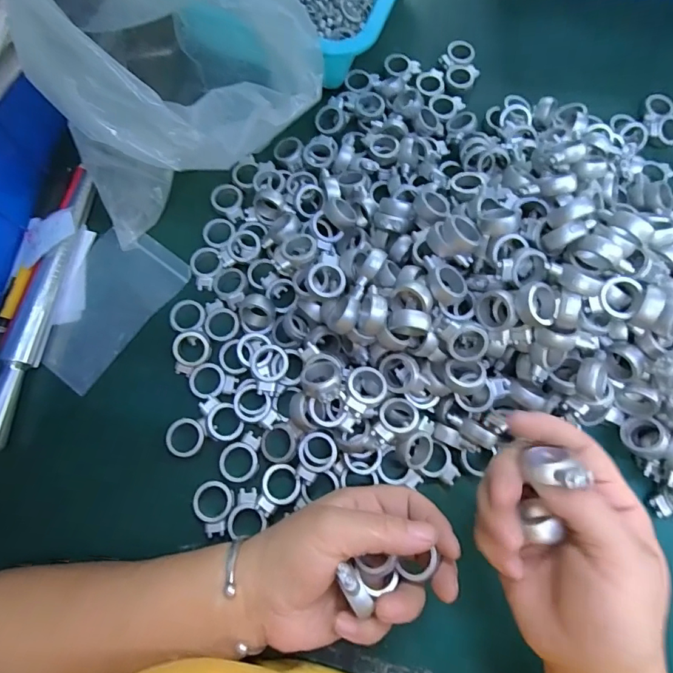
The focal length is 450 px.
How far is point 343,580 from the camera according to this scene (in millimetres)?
239

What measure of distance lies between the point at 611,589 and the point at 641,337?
0.156 metres

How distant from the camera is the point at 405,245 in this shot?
326 millimetres

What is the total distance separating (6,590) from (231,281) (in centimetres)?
23.1

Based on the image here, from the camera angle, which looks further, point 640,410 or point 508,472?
point 640,410

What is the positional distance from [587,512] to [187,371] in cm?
25.9

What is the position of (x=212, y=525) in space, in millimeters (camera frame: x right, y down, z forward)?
(-82, 124, 304)

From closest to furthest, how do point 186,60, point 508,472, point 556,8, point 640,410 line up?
point 508,472 < point 640,410 < point 186,60 < point 556,8

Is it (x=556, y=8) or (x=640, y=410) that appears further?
(x=556, y=8)

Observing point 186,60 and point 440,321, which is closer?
point 440,321

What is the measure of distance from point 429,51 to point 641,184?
0.226 metres

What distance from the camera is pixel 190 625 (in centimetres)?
24.5

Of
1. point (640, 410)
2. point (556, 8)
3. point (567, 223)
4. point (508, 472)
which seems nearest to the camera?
point (508, 472)

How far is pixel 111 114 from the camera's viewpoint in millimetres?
244

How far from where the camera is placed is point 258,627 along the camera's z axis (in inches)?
9.77

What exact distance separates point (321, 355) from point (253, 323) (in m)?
0.062

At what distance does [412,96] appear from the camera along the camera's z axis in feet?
1.227

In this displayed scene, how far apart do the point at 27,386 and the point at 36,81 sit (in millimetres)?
209

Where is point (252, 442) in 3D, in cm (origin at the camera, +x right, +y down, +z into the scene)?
(-6.0, 7.3, 31.9)

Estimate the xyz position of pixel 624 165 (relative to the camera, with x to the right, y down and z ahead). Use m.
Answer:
(0.237, -0.141, 0.366)

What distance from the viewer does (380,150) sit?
37.9 cm

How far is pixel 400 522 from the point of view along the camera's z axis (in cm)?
24.7

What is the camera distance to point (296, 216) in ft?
1.106
